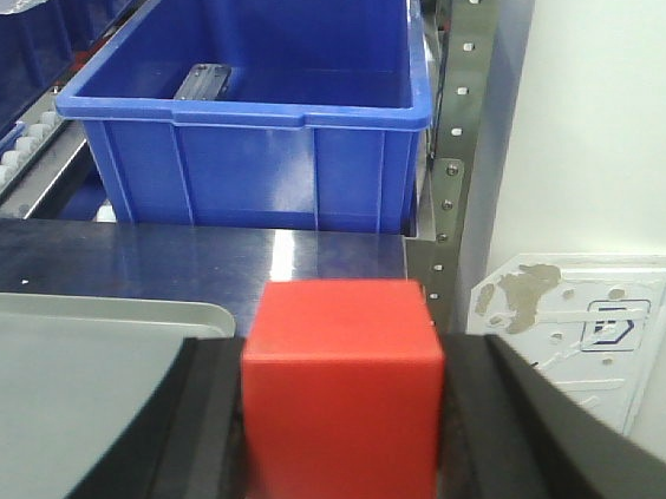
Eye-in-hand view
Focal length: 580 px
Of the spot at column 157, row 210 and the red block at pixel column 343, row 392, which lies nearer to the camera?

red block at pixel column 343, row 392

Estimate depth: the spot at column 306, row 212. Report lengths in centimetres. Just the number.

60.7

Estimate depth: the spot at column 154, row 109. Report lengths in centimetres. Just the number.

52.9

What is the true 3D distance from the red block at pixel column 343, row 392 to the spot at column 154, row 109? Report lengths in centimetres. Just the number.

48.7

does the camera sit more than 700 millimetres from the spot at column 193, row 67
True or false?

true

